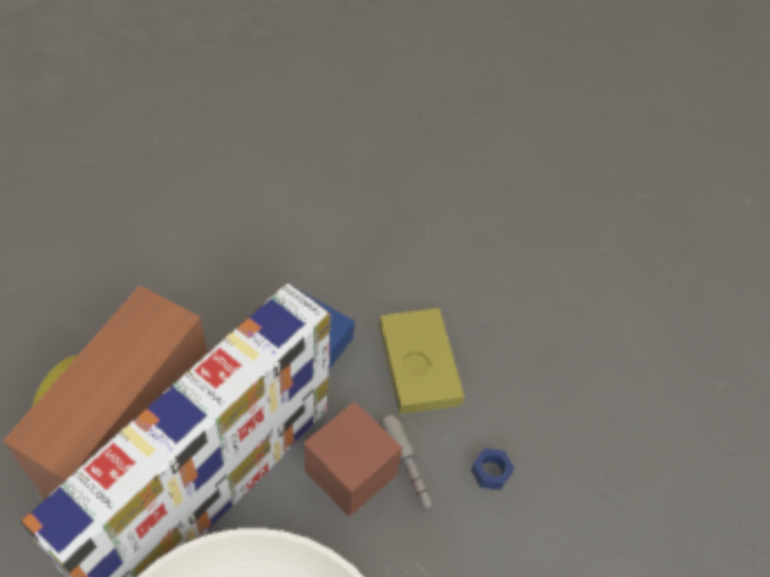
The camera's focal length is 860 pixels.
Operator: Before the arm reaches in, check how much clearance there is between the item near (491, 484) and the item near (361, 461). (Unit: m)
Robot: around 0.04 m
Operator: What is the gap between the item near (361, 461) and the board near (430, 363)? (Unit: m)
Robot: around 0.03 m
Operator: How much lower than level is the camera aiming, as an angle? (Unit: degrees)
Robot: around 54 deg
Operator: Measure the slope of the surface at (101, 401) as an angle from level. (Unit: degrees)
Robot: around 0 deg
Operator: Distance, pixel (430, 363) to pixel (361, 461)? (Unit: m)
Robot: around 0.09 m
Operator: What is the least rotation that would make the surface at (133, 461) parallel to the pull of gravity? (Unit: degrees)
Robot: around 90 deg
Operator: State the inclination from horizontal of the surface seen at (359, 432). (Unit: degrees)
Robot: around 0 deg
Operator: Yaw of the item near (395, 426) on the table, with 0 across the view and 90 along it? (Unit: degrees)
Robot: around 68 deg
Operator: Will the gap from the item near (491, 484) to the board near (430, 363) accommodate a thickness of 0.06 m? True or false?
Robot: false
